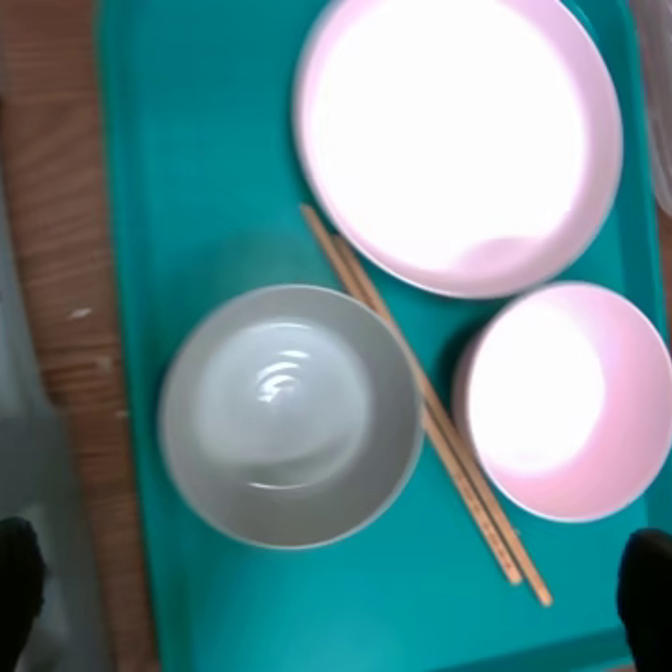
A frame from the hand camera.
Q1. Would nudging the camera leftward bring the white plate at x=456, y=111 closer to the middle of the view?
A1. no

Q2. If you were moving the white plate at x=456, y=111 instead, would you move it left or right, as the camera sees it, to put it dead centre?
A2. left

